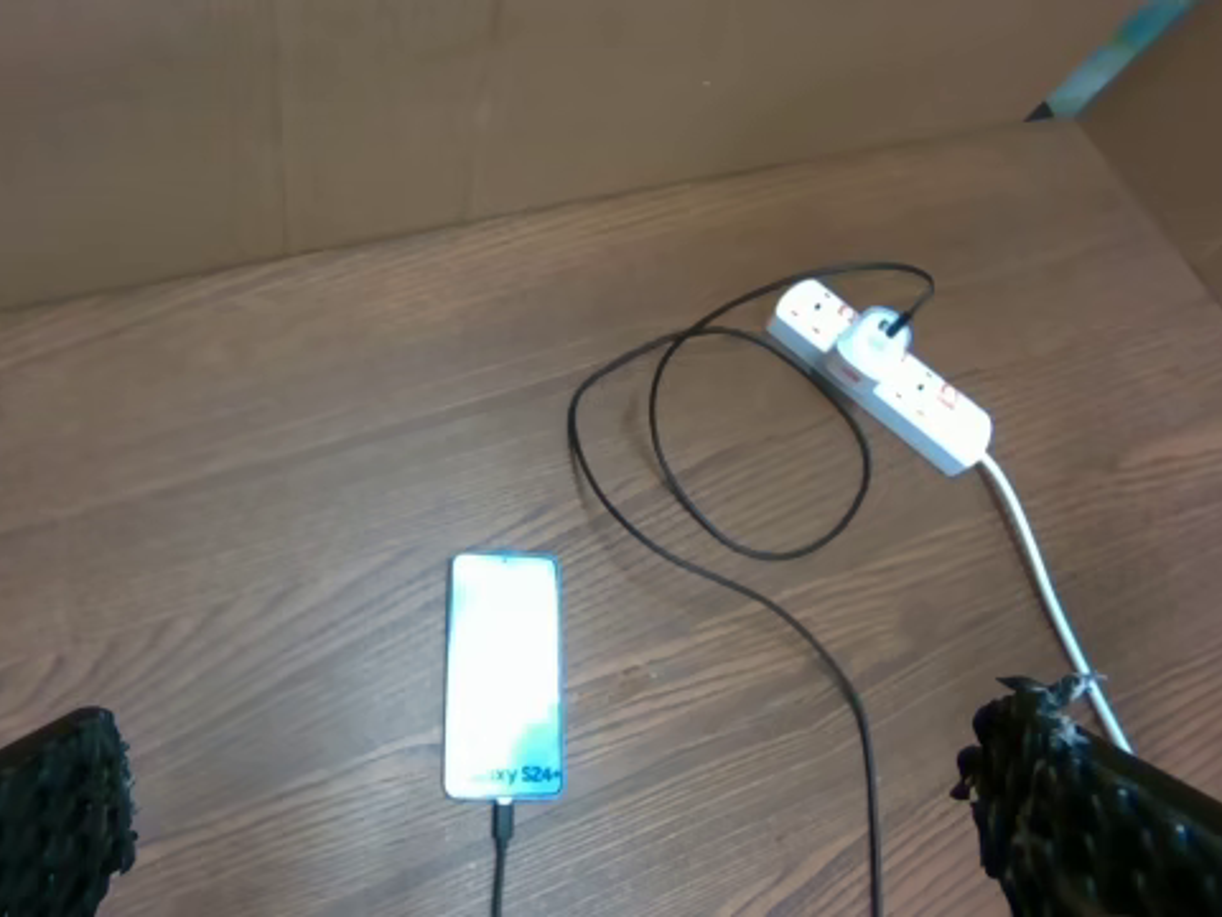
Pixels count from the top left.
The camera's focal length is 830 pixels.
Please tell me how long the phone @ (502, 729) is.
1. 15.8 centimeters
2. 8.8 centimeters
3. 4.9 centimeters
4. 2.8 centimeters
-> 1. 15.8 centimeters
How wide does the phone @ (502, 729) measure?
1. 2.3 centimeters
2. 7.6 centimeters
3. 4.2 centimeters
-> 2. 7.6 centimeters
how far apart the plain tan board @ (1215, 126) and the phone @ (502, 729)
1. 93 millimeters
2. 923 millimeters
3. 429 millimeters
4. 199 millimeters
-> 2. 923 millimeters
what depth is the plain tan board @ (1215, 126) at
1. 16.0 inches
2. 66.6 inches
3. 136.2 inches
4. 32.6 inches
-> 4. 32.6 inches
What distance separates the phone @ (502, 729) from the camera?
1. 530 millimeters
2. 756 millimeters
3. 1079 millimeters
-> 1. 530 millimeters
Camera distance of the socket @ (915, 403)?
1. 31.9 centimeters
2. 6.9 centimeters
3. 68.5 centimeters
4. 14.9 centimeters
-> 3. 68.5 centimeters
